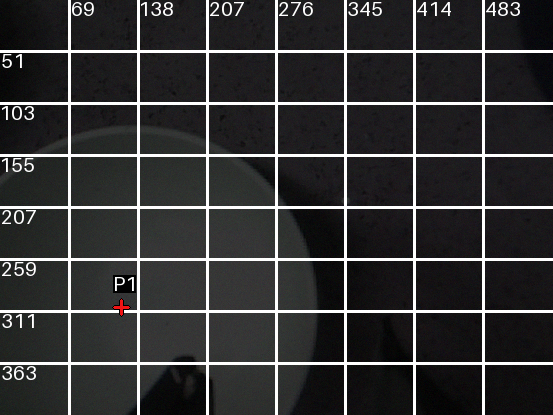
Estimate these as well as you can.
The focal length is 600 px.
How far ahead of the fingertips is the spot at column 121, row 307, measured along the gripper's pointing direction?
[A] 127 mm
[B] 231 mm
A
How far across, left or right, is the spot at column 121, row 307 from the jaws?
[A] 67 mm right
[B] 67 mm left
B
